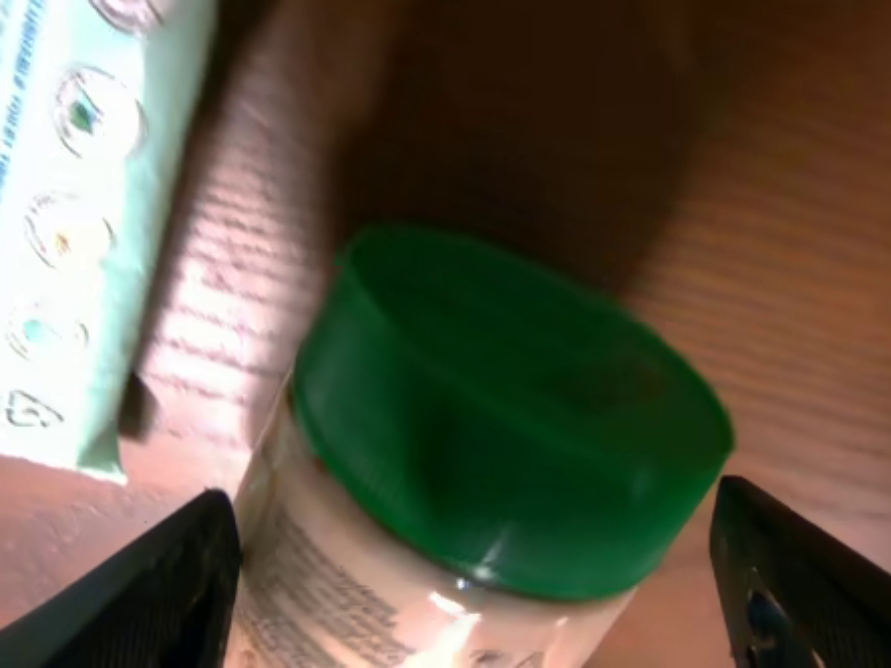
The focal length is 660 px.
**Where does the packet lie vertically with respect to the gripper's line of approach, according to the wrist camera? A rough figure will do.**
Up by 43 millimetres.

**Project the fingertip-to-packet vector onto the approach axis: how long is it? A rough figure will do.**
18 millimetres.

**You're trying to reach the packet. Move left or right?**
Left.

